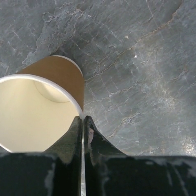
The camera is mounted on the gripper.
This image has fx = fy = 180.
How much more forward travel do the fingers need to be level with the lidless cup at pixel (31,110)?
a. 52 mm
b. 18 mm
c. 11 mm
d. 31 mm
d
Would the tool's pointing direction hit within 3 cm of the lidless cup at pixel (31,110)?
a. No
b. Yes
a
